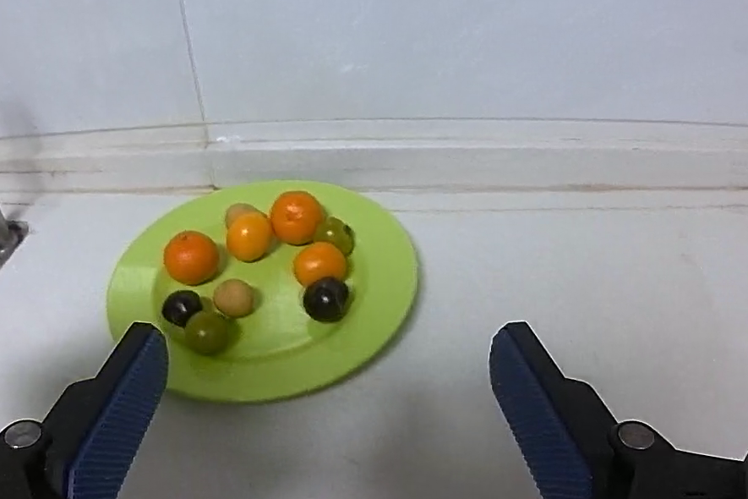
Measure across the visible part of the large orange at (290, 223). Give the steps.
True size ≈ 4.1 cm
Edges: (281, 240), (309, 193)
Size in pixels = √((309 − 281)² + (240 − 193)²) = 55 px
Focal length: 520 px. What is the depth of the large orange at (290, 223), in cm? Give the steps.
Distance from the camera = focal length × true size ÷ size in pixels = 520 × 4.1 ÷ 55 = 38.8 cm
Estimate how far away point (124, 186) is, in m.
0.498
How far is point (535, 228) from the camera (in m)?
0.398
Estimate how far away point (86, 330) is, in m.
0.346
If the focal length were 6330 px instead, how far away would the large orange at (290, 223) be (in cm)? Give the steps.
Distance from the camera = focal length × true size ÷ size in pixels = 6330 × 4.1 ÷ 55 = 471.9 cm
